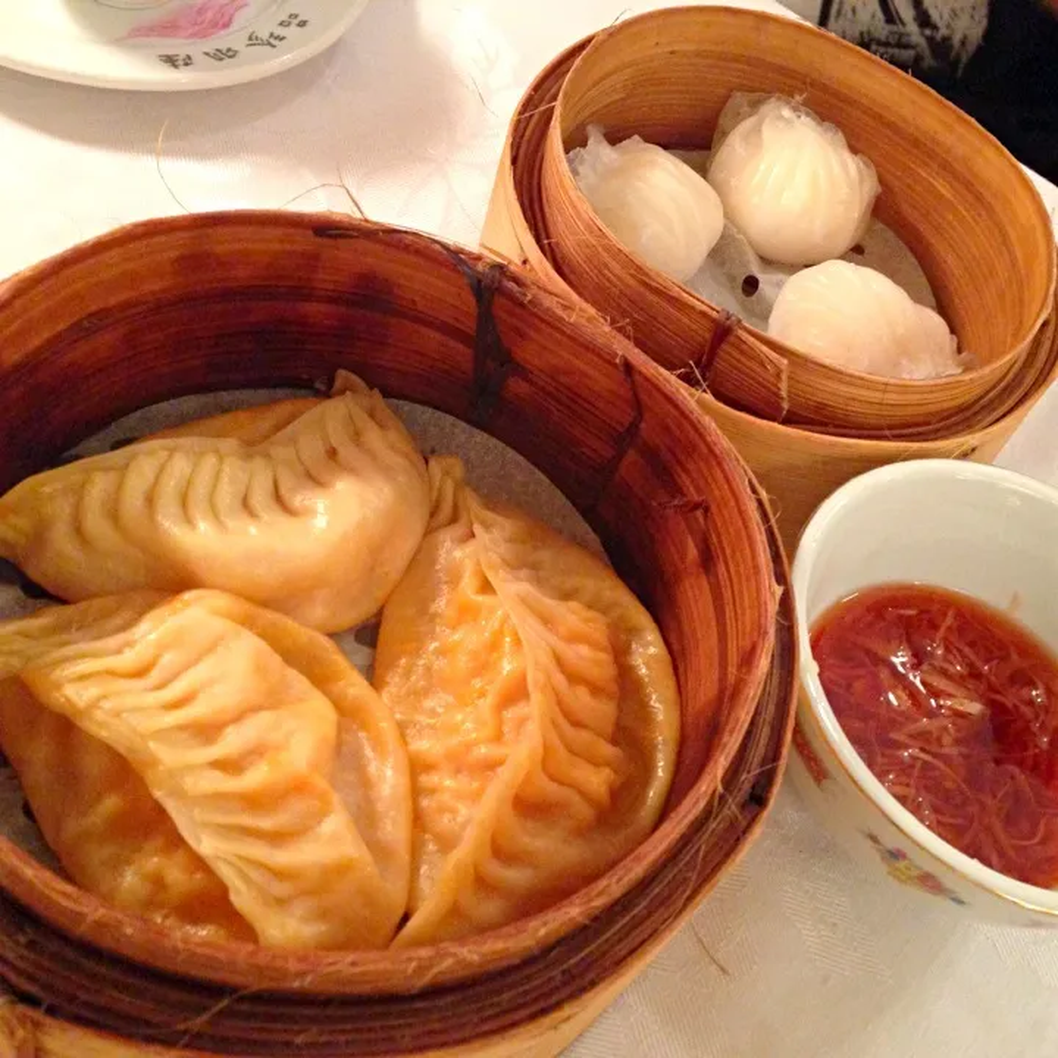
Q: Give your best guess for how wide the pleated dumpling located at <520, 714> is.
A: 2.4 in
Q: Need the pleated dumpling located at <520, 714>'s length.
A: 3.9 in
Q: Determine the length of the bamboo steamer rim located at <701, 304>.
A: 5.3 in
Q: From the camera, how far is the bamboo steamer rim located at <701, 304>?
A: 14.9 in
